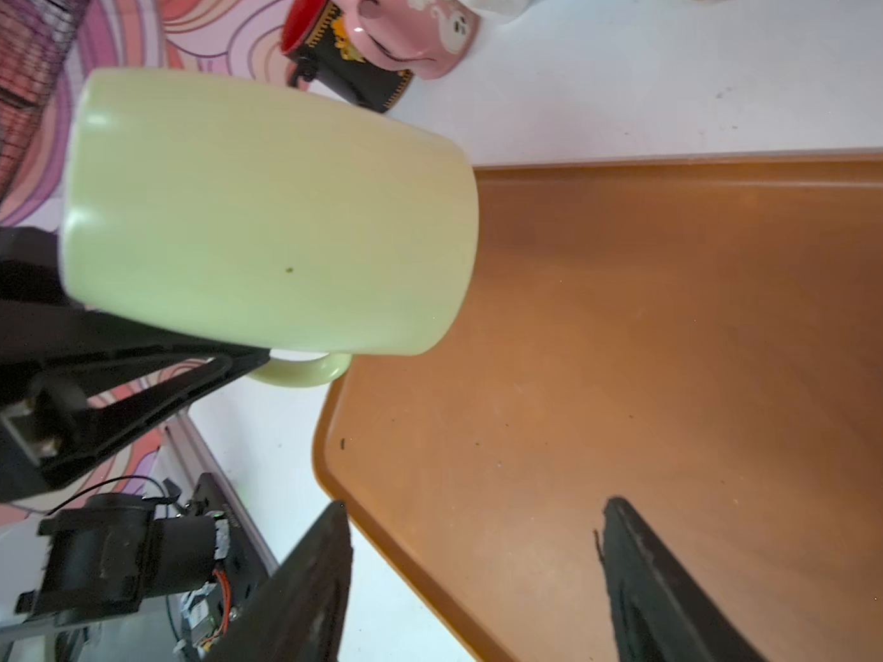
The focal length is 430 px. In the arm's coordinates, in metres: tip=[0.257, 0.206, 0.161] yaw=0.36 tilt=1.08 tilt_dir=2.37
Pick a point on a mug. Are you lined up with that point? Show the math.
Mug: at (265, 216)
Where the gripper would land if lowered straight down: (674, 518)
Error right in the picture ≈ -0.038 m
Error up in the picture ≈ 0.069 m
Picture right, in the arm's axes = (cos(yaw), sin(yaw)) = (cos(0.36), sin(0.36)) = (0.936, 0.352)
Picture up, in the arm's axes = (-sin(yaw), cos(yaw)) = (-0.352, 0.936)
Move = error right * picture right + error up * picture up = -0.038 * (0.936, 0.352) + 0.069 * (-0.352, 0.936) = (-0.060, 0.051) m
New position = tip + move = (0.257, 0.206) + (-0.060, 0.051) = (0.197, 0.257) m
Length of the move = sqrt((-0.060)^2 + 0.051^2) = 0.079 m
Lined up (within 0.02 m)? 0.079 >= 0.02, so no
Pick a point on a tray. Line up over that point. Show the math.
Tray: at (743, 359)
Where the gripper would land if lowered straight down: (674, 518)
Error right in the picture ≈ 0.044 m
Error up in the picture ≈ 0.063 m
Picture right, in the arm's axes = (cos(yaw), sin(yaw)) = (cos(0.36), sin(0.36)) = (0.936, 0.352)
Picture up, in the arm's axes = (-sin(yaw), cos(yaw)) = (-0.352, 0.936)
Move = error right * picture right + error up * picture up = 0.044 * (0.936, 0.352) + 0.063 * (-0.352, 0.936) = (0.019, 0.074) m
New position = tip + move = (0.257, 0.206) + (0.019, 0.074) = (0.276, 0.280) m
Length of the move = sqrt(0.019^2 + 0.074^2) = 0.076 m
Lined up to begin with (within 0.02 m)? 0.076 >= 0.02, so no
